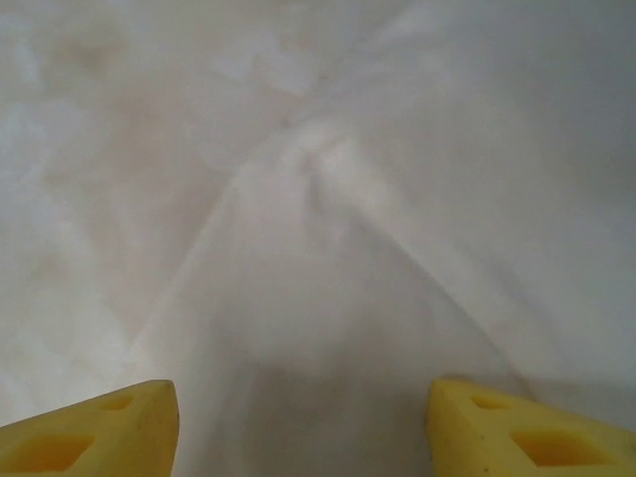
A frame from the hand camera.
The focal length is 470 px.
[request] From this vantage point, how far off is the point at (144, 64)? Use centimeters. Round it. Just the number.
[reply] 13
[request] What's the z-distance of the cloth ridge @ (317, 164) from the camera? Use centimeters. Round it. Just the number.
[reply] 11
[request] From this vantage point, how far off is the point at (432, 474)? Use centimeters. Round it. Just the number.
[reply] 10
